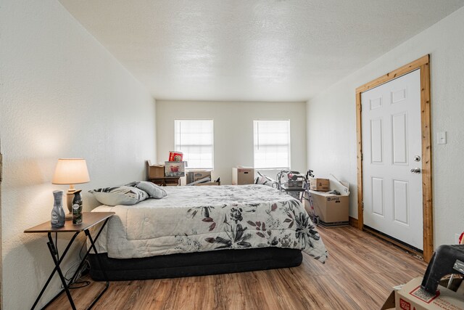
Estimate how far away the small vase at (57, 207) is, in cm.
163.5
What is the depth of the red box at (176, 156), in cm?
471.5
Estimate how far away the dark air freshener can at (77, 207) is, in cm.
172.6
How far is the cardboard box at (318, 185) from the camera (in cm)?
435.2
